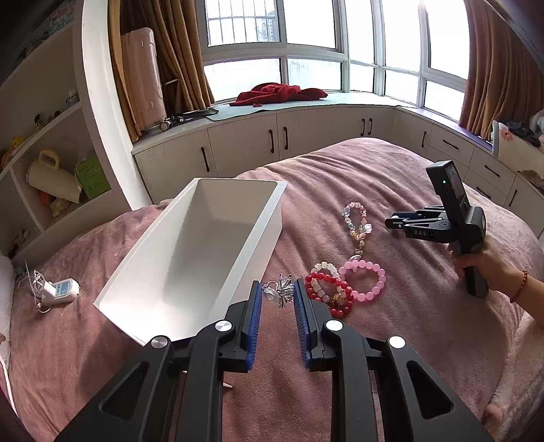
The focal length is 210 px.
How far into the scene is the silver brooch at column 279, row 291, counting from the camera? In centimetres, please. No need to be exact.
13
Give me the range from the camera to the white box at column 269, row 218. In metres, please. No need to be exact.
0.27
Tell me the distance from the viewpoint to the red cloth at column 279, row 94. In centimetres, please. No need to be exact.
105
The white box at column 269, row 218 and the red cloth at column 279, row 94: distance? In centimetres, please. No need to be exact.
114
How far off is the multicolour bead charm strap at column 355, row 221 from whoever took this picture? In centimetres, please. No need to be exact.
37
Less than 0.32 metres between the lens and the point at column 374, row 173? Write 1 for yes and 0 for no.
0
